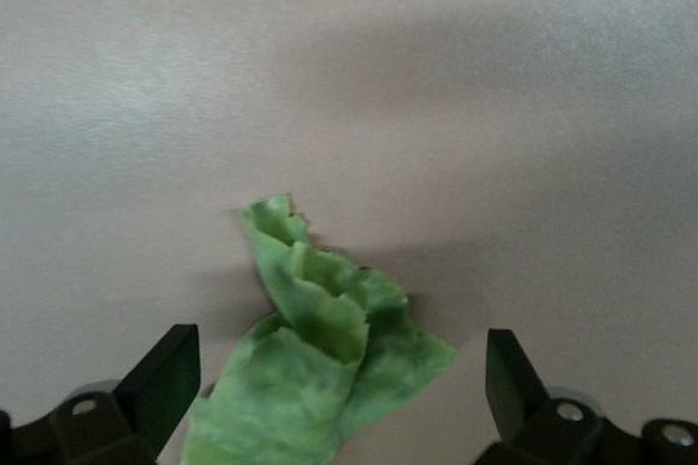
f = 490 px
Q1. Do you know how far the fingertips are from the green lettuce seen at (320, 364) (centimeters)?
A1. 0.9 centimeters

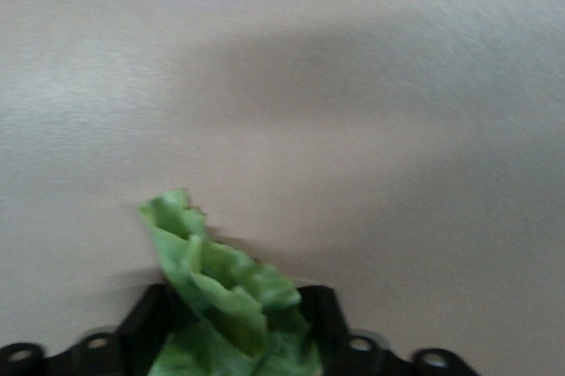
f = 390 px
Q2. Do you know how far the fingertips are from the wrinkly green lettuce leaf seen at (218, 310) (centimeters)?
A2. 3.9 centimeters

